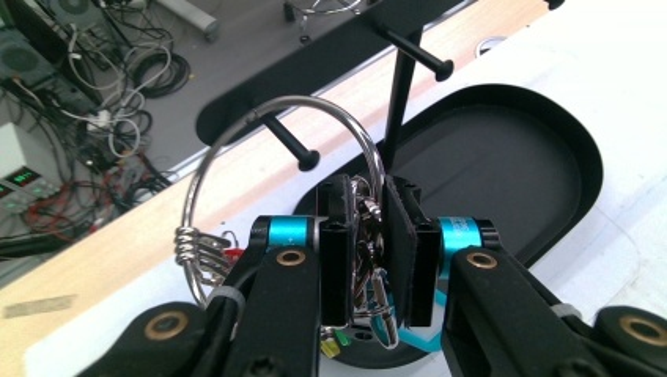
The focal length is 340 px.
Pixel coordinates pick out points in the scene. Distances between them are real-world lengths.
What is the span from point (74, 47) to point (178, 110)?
42.4 centimetres

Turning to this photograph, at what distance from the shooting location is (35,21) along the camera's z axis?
3.886 feet

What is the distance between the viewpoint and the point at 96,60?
4.351 feet

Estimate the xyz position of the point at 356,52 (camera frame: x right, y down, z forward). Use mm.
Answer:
(10, -61, 153)

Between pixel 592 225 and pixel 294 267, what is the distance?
1.031ft

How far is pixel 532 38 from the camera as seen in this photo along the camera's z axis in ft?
1.254

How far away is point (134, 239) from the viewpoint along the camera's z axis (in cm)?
34.0

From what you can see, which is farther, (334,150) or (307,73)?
(334,150)

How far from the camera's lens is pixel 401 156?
0.329 meters

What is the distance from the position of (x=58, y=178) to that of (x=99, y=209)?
0.690 feet

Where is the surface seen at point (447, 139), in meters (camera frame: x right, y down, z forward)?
(0.111, -0.048, 0.332)

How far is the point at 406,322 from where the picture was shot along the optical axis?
86 mm

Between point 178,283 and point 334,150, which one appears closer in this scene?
point 178,283

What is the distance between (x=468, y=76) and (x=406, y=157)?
0.410 ft

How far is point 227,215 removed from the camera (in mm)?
326

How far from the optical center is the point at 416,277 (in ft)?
0.267

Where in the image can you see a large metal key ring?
[301,98]

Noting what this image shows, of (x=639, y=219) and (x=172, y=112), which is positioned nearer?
(x=639, y=219)
